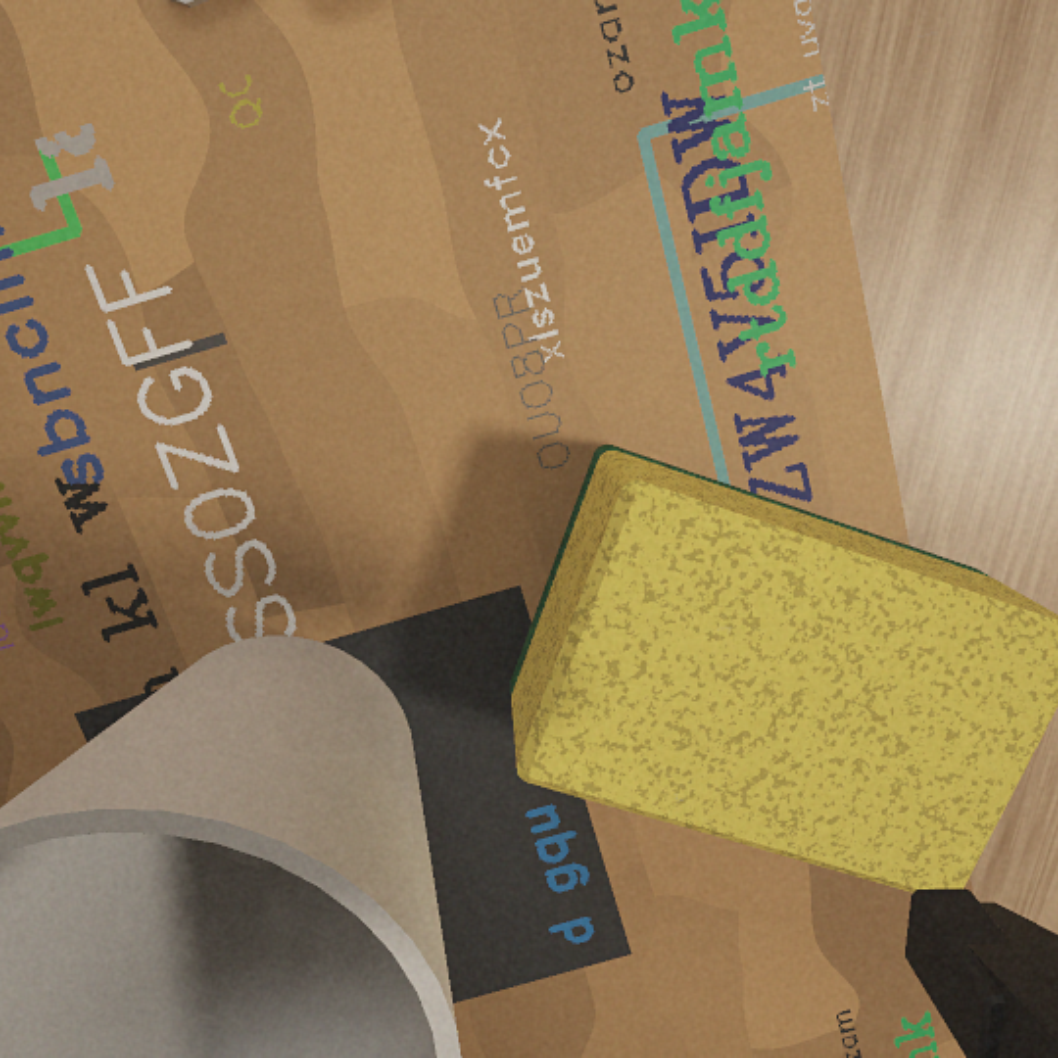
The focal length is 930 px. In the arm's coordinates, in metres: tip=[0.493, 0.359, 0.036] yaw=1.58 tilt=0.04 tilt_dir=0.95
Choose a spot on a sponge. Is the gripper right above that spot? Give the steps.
Sponge: at (782, 678)
Going straight down, the gripper lands at: (447, 626)
Offset right in the image: about 0.057 m
Offset up in the image: about 0.003 m
Image right, in the arm's axes = (cos(yaw), sin(yaw)) = (cos(1.58), sin(1.58)) = (-0.009, 1.000)
Image up, in the arm's axes = (-sin(yaw), cos(yaw)) = (-1.000, -0.009)
Move = offset right * image right + offset up * image up = 0.057 * (-0.009, 1.000) + 0.003 * (-1.000, -0.009) = (-0.004, 0.057) m
Target = tip + move = (0.493, 0.359) + (-0.004, 0.057) = (0.489, 0.416) m
Distance to move = sqrt((-0.004)^2 + 0.057^2) = 0.057 m
Lined up (within 0.02 m)? 0.057 >= 0.02, so no
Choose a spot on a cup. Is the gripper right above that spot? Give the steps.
Cup: at (191, 910)
Going straight down, the gripper lands at: (447, 626)
Offset right in the image: about -0.050 m
Offset up in the image: about -0.051 m
Image right, in the arm's axes = (cos(yaw), sin(yaw)) = (cos(1.58), sin(1.58)) = (-0.009, 1.000)
Image up, in the arm's axes = (-sin(yaw), cos(yaw)) = (-1.000, -0.009)
Move = offset right * image right + offset up * image up = -0.050 * (-0.009, 1.000) + (-0.051) * (-1.000, -0.009) = (0.051, -0.050) m
Target = tip + move = (0.493, 0.359) + (0.051, -0.050) = (0.544, 0.309) m
Distance to move = sqrt(0.051^2 + (-0.050)^2) = 0.071 m
Lined up (within 0.02 m)? 0.071 >= 0.02, so no
